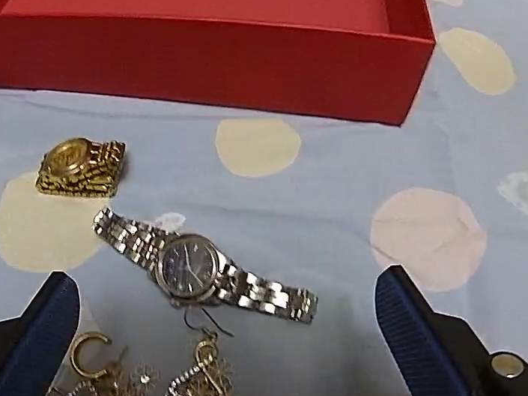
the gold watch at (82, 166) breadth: 0.9 inches.
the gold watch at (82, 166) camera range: 6.9 inches.
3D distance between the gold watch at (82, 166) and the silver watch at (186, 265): 2.2 inches.
